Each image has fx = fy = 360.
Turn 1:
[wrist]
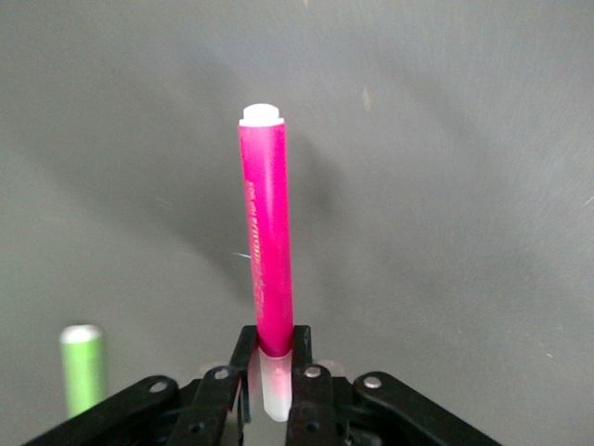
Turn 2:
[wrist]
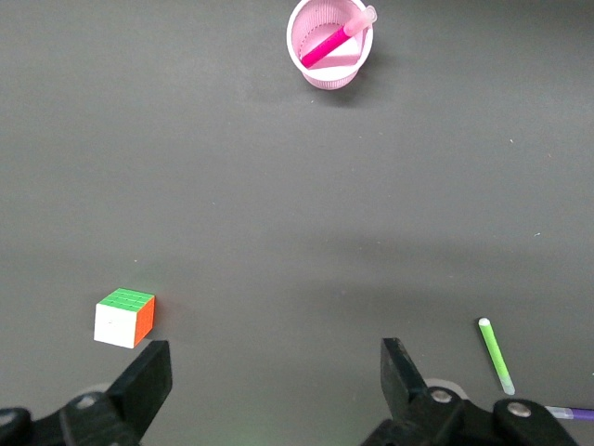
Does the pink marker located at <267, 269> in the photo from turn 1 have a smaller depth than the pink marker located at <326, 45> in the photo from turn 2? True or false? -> True
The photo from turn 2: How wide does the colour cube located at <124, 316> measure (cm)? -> 8.6
